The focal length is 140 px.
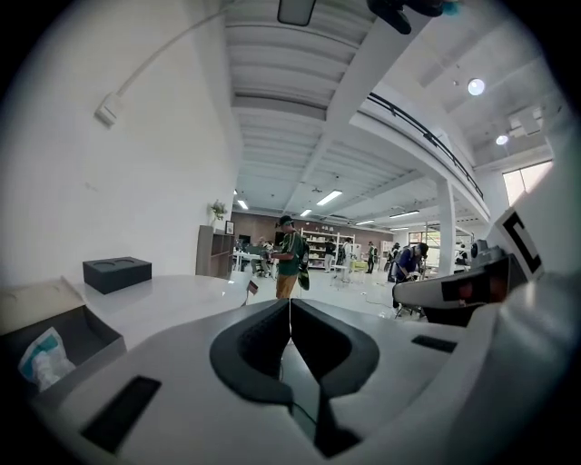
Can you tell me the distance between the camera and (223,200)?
1.61 m

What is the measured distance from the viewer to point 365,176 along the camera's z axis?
2.63 metres

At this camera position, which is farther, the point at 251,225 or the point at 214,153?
the point at 251,225

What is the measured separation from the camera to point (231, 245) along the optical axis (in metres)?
1.73

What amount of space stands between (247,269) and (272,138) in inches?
140.96

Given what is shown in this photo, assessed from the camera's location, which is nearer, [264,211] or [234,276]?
[234,276]

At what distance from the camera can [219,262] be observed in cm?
159.7

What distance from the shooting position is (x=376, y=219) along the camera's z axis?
3.81 m

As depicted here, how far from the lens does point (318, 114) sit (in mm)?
1280

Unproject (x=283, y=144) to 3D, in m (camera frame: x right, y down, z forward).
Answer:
(-0.089, -1.481, 2.055)

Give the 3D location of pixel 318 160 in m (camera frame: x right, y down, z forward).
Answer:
(0.486, -1.230, 2.116)

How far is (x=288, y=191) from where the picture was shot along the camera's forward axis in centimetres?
382.6

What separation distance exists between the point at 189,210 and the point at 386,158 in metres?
2.91

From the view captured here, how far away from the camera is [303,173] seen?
272.5 centimetres

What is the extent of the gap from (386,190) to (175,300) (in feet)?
12.35

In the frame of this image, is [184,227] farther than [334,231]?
No

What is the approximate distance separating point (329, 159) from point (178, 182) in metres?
2.35

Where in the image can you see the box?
(78, 331)
